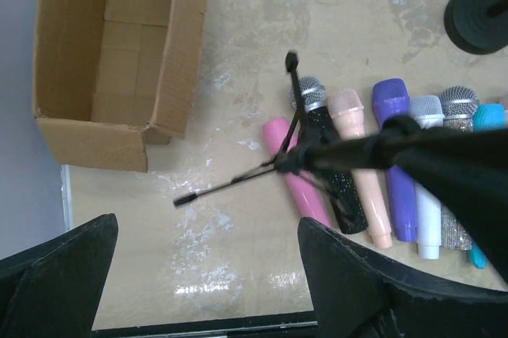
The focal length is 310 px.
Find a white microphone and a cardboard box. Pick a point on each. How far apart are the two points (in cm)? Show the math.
White microphone: pixel (426, 114), depth ≈ 41.9 cm
Cardboard box: pixel (119, 46), depth ≈ 47.1 cm
Offset in the image plane ≈ 45.8 cm
Depth offset = 47.1 − 41.9 = 5.2 cm
Distance = √(offset in the image plane² + depth offset²) = √(45.8² + 5.2²) = 46.1 cm
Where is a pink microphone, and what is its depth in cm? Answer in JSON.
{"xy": [274, 129], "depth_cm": 43.0}
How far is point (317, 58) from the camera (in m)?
0.47
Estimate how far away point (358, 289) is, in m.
0.08
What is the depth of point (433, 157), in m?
0.11
